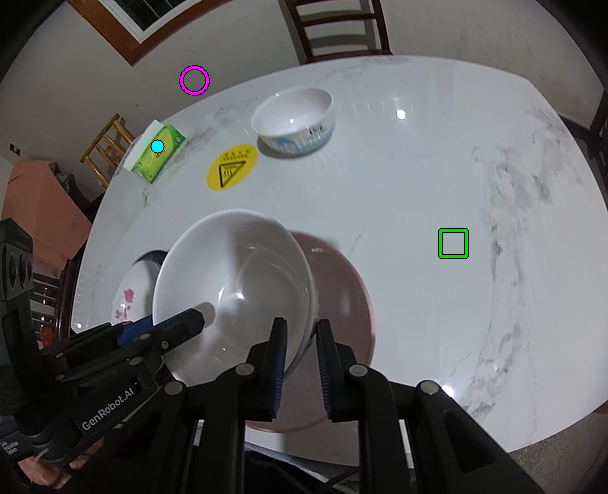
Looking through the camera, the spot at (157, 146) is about 40 cm away.
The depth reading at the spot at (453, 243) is 20 cm.
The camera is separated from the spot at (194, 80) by 84 cm.
